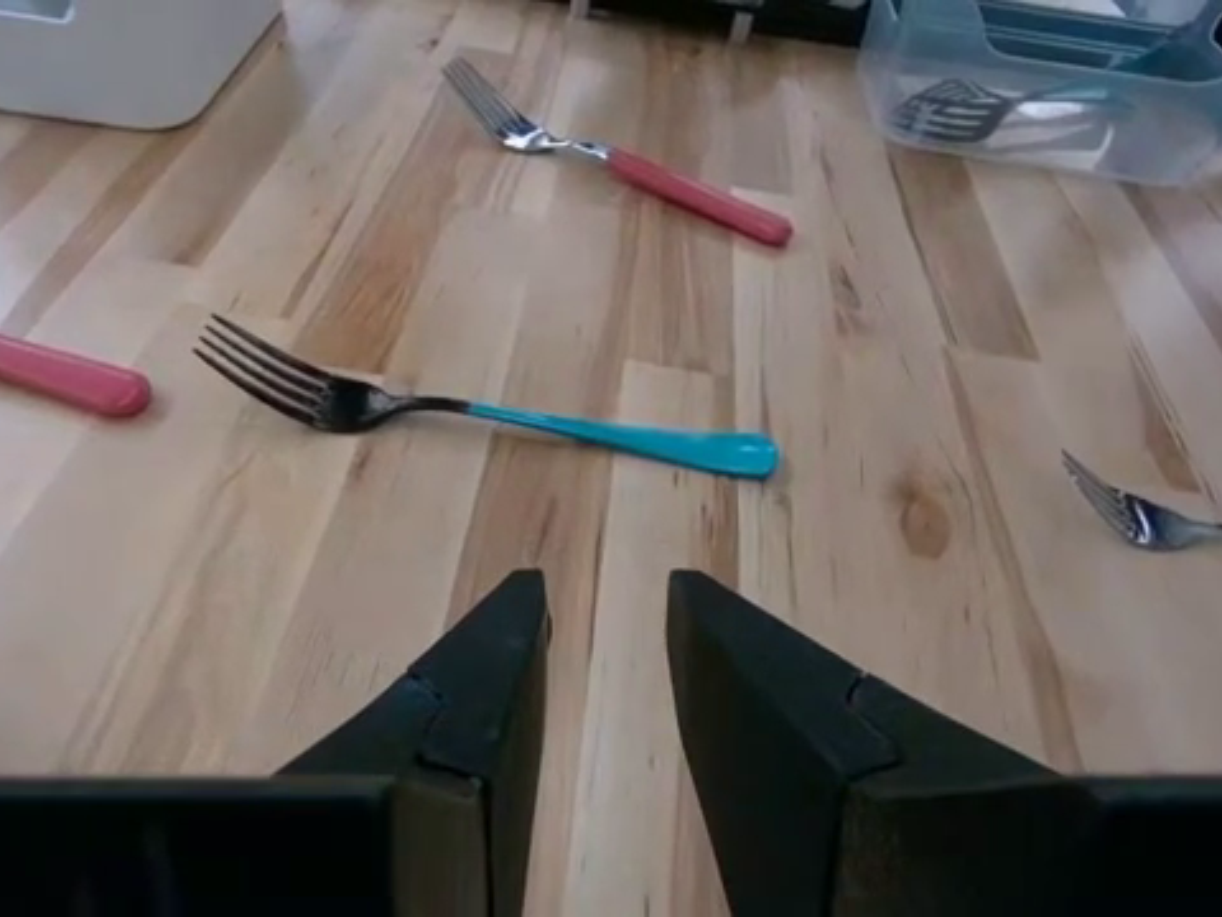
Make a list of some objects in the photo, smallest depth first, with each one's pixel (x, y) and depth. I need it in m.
black and teal fork: [311, 396], 0.286 m
red handled fork: [515, 131], 0.425 m

